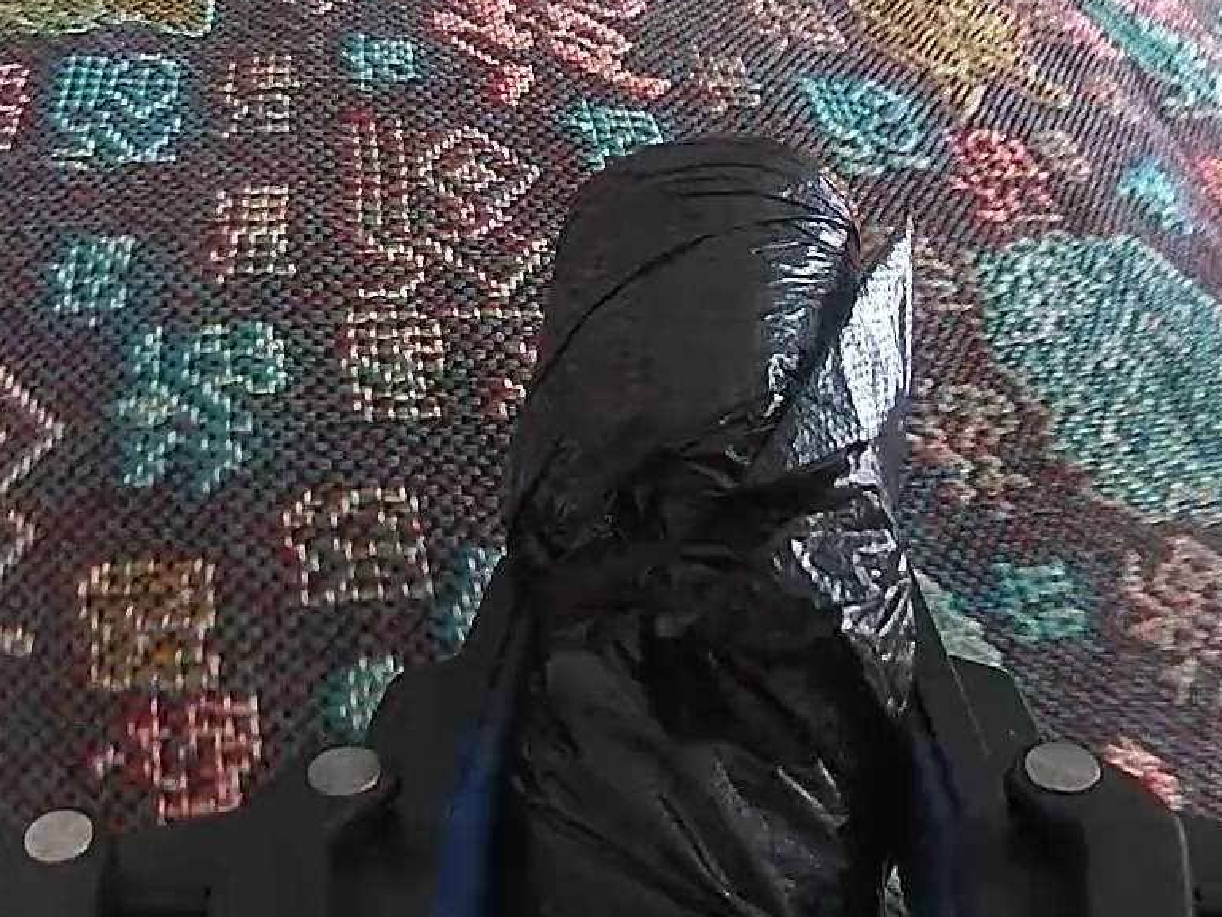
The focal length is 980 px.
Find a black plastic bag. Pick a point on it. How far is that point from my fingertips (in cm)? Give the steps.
Where the fingertips would meet: pixel (696, 588), depth: about 13.1 cm
Black plastic bag: pixel (696, 844), depth: about 8.2 cm
Forward = object depth - fingertip depth = 8.2 - 13.1 = -4.9 cm
Right of the fingertips: about 0.0 cm
Down from the fingertips: about 1.3 cm
Total distance = sqrt(forward^2 + right^2 + down^2) = sqrt((-4.9)^2 + 0.0^2 + 1.3^2) = 5.1 cm
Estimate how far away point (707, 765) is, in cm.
8.6
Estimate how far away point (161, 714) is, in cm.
12.7
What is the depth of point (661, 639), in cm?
9.1
